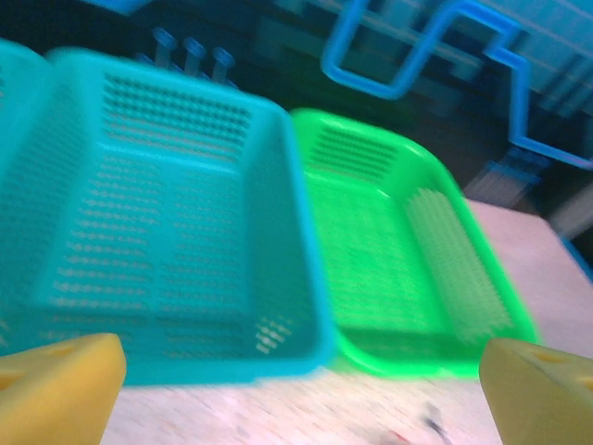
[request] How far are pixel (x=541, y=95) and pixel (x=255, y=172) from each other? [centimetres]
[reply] 47.4cm
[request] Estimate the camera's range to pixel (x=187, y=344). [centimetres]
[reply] 33.0cm
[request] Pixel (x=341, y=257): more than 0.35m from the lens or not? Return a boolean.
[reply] True
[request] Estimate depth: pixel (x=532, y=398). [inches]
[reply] 2.9in
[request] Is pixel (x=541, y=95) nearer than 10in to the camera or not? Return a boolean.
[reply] False
